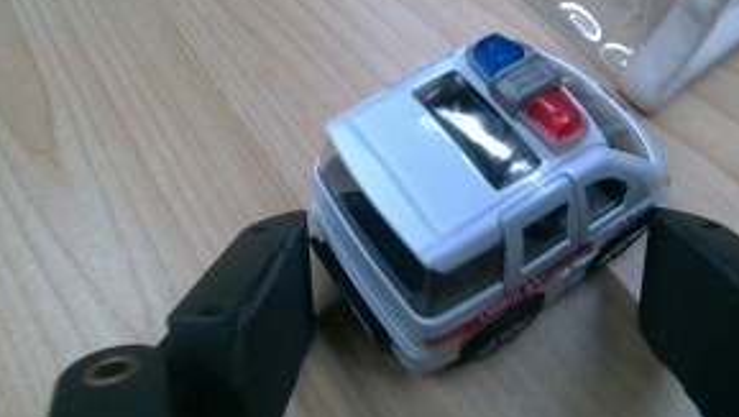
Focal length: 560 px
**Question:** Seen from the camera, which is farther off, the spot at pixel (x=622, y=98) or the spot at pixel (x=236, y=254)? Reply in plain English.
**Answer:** The spot at pixel (x=622, y=98) is further away.

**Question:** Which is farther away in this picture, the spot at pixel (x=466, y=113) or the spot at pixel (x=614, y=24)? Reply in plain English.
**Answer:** The spot at pixel (x=614, y=24), by depth.

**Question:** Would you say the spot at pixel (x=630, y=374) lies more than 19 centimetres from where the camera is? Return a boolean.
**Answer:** False

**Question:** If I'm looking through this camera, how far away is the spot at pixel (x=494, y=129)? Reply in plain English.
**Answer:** Close to 7.7 centimetres.

